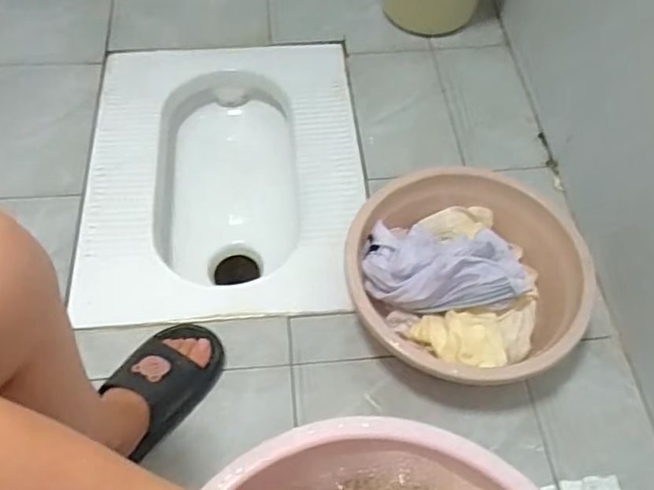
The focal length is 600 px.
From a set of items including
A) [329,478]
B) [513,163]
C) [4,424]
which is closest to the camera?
[4,424]

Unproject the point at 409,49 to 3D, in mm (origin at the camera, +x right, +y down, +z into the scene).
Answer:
(164, -393, 1207)

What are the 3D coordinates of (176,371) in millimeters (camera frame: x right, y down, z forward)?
(-180, 151, 719)

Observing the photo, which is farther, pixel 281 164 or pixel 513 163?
pixel 281 164

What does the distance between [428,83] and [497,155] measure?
21.2 centimetres

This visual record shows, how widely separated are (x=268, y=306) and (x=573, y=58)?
69.2 centimetres

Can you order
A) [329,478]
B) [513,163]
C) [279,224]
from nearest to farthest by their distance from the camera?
1. [329,478]
2. [513,163]
3. [279,224]

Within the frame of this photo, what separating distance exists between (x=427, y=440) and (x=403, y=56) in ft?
2.982

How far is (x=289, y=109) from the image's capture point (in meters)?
1.167

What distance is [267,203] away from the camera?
1162 mm

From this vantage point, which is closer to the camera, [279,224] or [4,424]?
[4,424]

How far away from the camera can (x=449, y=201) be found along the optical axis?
0.875m

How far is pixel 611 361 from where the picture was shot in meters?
0.812

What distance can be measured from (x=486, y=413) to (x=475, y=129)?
521 millimetres

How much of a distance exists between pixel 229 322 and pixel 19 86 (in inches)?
24.12

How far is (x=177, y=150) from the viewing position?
1.173 m

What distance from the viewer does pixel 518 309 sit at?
2.483ft

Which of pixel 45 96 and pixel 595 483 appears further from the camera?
pixel 45 96

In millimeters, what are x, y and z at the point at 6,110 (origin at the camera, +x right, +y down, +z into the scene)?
(-564, -237, 1060)

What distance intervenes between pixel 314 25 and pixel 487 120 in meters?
0.408

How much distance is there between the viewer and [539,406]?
762 millimetres

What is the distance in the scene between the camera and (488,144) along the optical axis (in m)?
1.052

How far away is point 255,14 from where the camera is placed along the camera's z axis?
121.1 cm
